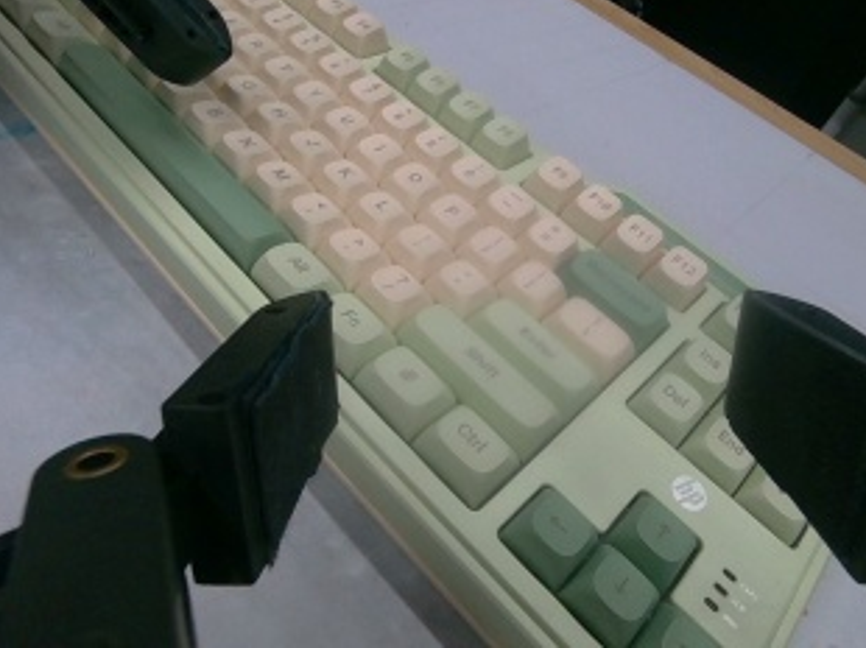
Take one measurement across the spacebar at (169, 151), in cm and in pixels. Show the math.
Physical span ≈ 1.6 cm
Opposite edges: (152, 169), (188, 134)
Span in the image = √((188 - 152)² + (169 - 134)²) = 50 px
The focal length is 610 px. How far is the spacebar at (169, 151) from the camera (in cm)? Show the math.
Distance from the camera = focal length × physical span / span in the image = 610 × 1.6 / 50 = 19.5 cm
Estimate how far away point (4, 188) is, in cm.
19.8
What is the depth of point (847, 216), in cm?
35.1
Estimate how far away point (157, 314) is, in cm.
18.4
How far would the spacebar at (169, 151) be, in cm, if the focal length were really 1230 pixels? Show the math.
Distance from the camera = focal length × physical span / span in the image = 1230 × 1.6 / 50 = 39.4 cm
